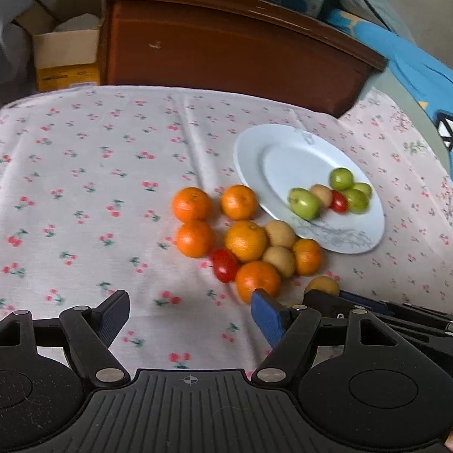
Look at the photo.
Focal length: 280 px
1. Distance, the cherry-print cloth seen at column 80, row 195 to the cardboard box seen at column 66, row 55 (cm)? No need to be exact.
35
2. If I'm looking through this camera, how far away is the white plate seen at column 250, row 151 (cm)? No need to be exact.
30
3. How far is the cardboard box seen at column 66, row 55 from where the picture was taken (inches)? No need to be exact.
15
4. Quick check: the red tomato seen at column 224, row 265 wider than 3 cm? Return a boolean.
false
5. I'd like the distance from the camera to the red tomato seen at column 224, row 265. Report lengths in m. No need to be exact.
0.20
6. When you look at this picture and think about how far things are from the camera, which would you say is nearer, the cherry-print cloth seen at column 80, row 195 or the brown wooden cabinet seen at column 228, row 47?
cherry-print cloth
